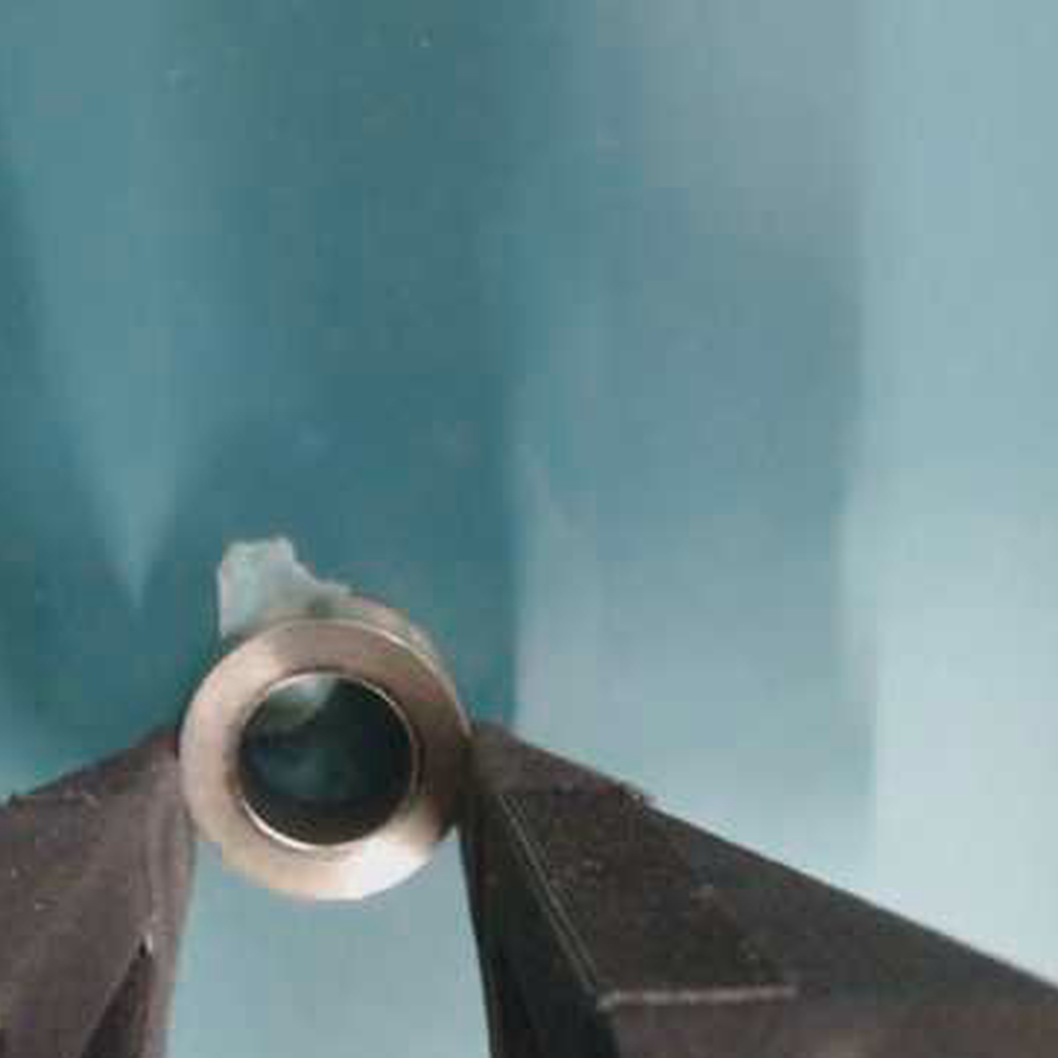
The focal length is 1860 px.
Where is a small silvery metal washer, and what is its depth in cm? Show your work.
Pixel: (340, 699)
Endpoints: (196, 822), (455, 692)
Size in pixels = √((455 − 196)² + (822 − 692)²) = 290 px
Real size ≈ 2.4 cm
Distance = focal length × real size ÷ size in pixels = 1860 × 2.4 ÷ 290 = 15.4 cm
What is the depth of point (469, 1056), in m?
0.15
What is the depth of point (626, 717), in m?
0.14
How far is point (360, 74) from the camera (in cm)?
12.9
